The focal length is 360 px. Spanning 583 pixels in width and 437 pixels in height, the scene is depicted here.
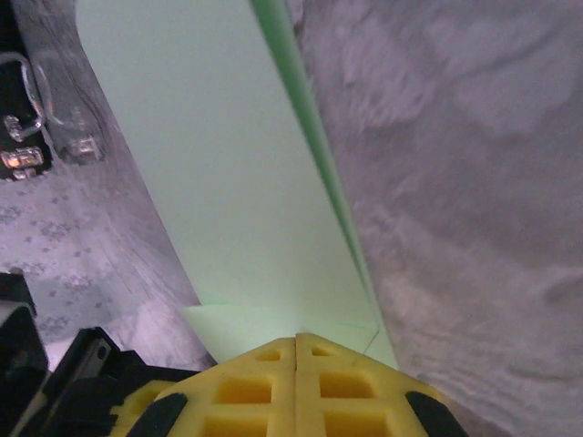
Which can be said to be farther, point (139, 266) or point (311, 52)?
point (139, 266)

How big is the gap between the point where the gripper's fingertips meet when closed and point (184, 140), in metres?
0.070

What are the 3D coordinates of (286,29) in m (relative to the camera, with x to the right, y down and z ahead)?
(-0.001, -0.033, 0.061)

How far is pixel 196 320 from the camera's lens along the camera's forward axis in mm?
182

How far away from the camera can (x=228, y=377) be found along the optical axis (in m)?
0.070

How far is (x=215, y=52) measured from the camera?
0.079m

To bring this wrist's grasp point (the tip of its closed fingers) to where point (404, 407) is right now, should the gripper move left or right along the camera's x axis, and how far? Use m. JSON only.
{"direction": "right", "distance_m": 0.017}

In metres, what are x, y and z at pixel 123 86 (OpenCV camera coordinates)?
(-0.065, -0.051, 0.136)

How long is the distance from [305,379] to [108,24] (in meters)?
0.134

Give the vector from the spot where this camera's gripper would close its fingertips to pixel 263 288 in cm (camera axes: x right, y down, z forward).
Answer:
(-0.9, -1.5, 1.0)

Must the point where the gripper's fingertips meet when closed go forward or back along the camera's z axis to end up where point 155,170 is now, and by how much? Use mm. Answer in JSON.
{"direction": "forward", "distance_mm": 48}

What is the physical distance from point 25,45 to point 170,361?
0.330 meters

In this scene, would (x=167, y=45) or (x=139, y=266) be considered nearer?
(x=167, y=45)

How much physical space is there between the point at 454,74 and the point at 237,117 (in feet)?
0.168

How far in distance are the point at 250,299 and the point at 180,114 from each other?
0.060 metres

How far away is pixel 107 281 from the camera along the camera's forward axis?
520mm

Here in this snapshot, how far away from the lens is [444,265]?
0.053 meters

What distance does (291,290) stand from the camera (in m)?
0.091

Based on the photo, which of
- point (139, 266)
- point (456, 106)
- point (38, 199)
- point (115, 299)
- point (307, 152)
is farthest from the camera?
point (38, 199)

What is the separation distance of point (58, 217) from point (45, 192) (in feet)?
0.174

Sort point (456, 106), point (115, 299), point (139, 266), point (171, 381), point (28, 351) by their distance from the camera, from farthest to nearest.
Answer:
point (115, 299)
point (139, 266)
point (171, 381)
point (28, 351)
point (456, 106)

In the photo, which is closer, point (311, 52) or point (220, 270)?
point (311, 52)

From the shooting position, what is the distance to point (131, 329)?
1.577 feet

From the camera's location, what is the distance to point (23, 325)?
0.382 ft

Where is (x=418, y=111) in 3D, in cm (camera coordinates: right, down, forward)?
(1.7, -1.5, 4.8)

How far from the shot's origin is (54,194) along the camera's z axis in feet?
2.288
